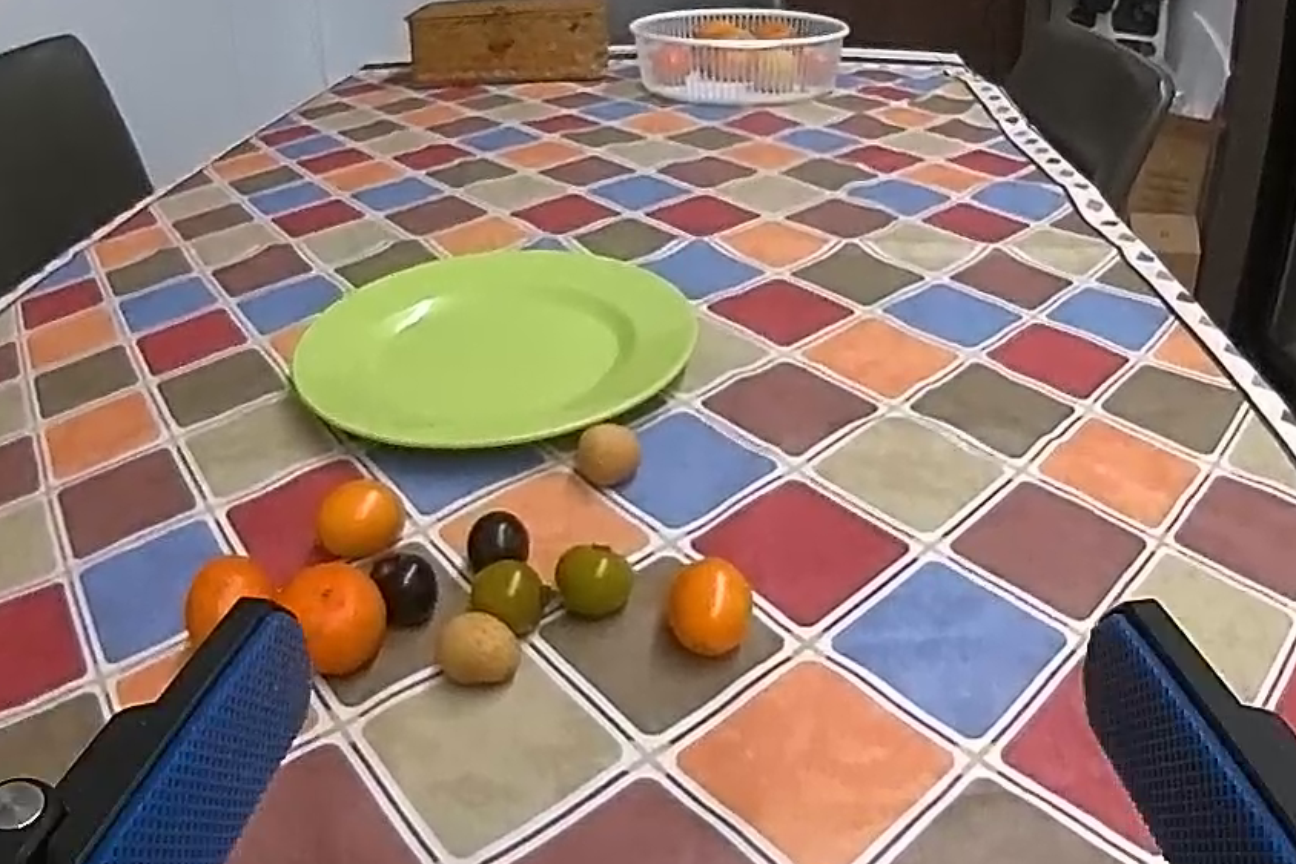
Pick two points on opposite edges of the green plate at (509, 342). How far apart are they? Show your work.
Physical span ≈ 21.3 cm
Edge pixels: (292, 378), (696, 320)
Apparent span = √((696 - 292)² + (378 - 320)²) = 408 px
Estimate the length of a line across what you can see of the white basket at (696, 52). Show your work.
Physical span ≈ 22.2 cm
Edge pixels: (639, 56), (839, 56)
Apparent span = 839 - 639 = 200 px
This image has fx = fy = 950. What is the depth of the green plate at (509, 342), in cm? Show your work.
Depth = focal length · physical span / apparent span = 950 · 21.3 / 408 = 49.6 cm
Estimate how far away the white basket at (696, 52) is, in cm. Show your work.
Depth = focal length · physical span / apparent span = 950 · 22.2 / 200 = 105.5 cm
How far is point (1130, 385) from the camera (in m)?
0.472
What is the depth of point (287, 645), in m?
0.104
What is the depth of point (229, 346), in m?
0.516
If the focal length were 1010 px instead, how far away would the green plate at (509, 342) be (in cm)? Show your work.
Depth = focal length · physical span / apparent span = 1010 · 21.3 / 408 = 52.7 cm
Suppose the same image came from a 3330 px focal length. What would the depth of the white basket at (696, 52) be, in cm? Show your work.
Depth = focal length · physical span / apparent span = 3330 · 22.2 / 200 = 369.6 cm
